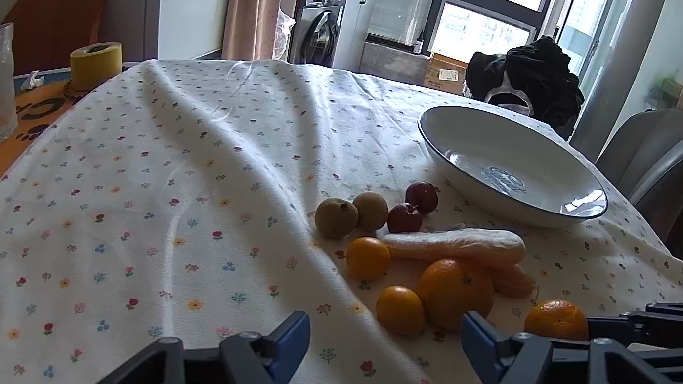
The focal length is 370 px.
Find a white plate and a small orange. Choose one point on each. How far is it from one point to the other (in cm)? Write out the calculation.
White plate: at (505, 167), depth ≈ 38.6 cm
Small orange: at (398, 306), depth ≈ 18.6 cm
Gap in the image plane ≈ 16.5 cm
Depth gap = 38.6 − 18.6 = 20.0 cm
Distance = √(gap in the image plane² + depth gap²) = √(16.5² + 20.0²) = 25.9 cm
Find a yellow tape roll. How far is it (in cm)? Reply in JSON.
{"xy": [96, 63], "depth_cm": 32.7}
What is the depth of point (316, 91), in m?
0.419
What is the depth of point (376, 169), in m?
0.316
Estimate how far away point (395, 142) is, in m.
0.372
